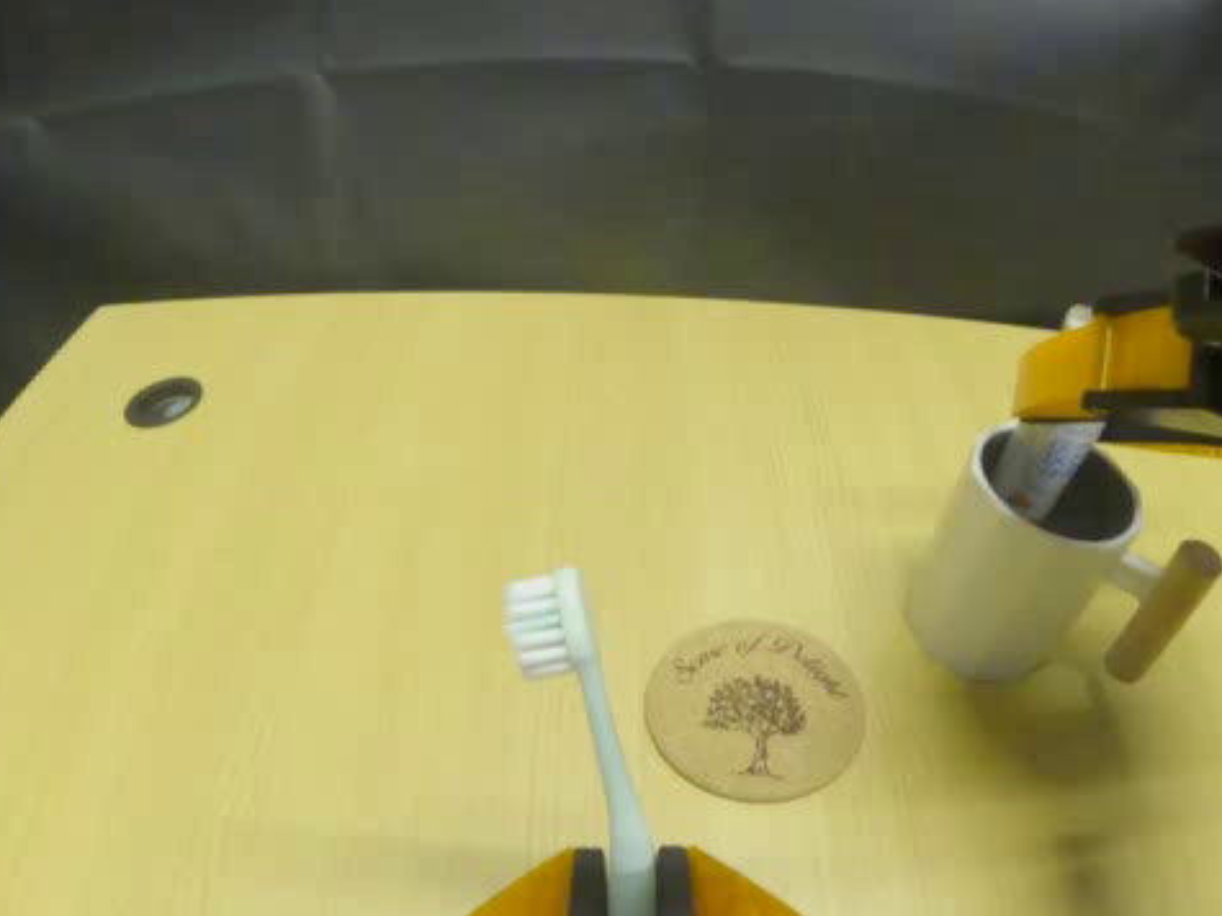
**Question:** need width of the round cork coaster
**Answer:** 3.8 inches

